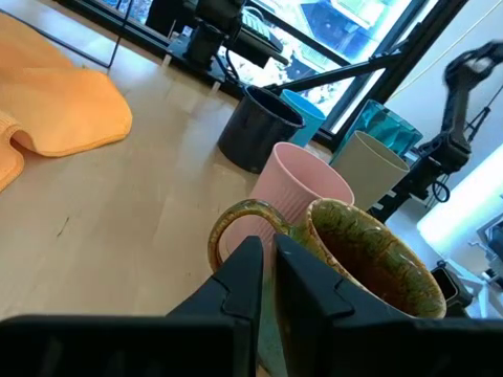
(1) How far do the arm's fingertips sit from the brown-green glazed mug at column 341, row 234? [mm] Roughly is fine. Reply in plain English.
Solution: From the fingertips, the distance to the brown-green glazed mug at column 341, row 234 comes to 164 millimetres.
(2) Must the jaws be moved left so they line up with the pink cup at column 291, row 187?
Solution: No.
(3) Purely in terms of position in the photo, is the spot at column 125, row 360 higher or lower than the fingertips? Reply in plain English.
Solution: The spot at column 125, row 360 is lower in the photo.
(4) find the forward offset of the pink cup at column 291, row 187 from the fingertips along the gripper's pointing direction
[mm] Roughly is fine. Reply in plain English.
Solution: Ignoring sideways offset, the pink cup at column 291, row 187 is ahead of the fingertips along the tool axis by 146 millimetres.
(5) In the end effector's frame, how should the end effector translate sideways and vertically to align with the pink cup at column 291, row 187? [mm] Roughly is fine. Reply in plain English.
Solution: The sideways and vertical offset from the gripper's axis to the pink cup at column 291, row 187 is 32 millimetres right and 30 millimetres down.
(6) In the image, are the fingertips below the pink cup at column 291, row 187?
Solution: Yes.
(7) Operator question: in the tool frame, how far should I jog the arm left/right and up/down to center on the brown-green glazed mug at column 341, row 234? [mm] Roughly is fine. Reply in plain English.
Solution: To center the brown-green glazed mug at column 341, row 234 on the tool axis, the gripper moves 69 millimetres right and 63 millimetres down.
